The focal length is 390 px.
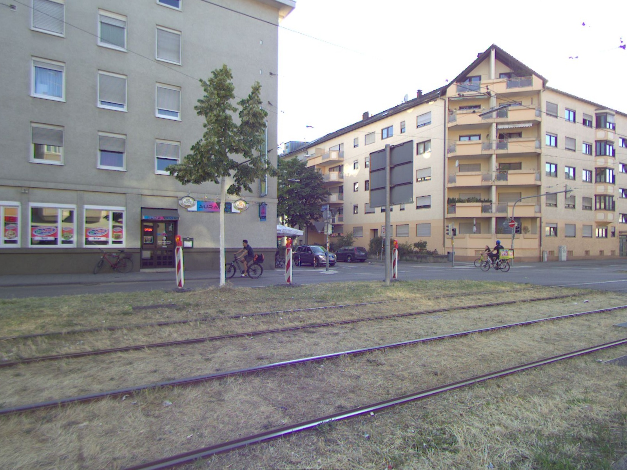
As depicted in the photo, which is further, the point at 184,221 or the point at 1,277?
the point at 184,221

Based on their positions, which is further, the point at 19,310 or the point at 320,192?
the point at 320,192

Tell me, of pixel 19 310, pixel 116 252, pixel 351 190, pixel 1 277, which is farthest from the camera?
pixel 351 190

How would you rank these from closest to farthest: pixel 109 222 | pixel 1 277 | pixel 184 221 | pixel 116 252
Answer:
pixel 1 277 < pixel 116 252 < pixel 184 221 < pixel 109 222

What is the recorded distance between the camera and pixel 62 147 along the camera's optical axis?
16862mm

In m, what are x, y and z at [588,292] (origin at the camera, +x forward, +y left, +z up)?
(10.98, -7.76, -1.56)

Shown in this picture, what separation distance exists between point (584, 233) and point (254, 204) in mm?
36840

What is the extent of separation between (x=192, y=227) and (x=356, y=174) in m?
32.7

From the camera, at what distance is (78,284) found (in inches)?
510

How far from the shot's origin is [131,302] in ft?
26.2

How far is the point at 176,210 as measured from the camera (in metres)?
19.4

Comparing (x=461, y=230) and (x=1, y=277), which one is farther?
(x=461, y=230)

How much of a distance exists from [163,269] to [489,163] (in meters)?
30.0

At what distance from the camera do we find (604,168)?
136 feet

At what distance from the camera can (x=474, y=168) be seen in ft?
117

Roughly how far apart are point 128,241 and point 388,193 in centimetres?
1275

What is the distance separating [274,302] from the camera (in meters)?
8.52

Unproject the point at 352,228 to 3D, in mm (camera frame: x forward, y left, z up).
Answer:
(47537, -4801, 700)

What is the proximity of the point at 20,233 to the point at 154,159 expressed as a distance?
352 inches

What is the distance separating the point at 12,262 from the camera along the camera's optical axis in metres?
16.0

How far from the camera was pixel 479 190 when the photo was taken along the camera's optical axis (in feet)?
123

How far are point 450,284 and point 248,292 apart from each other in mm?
6226

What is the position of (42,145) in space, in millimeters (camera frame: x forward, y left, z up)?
(20487, 14459, 4566)
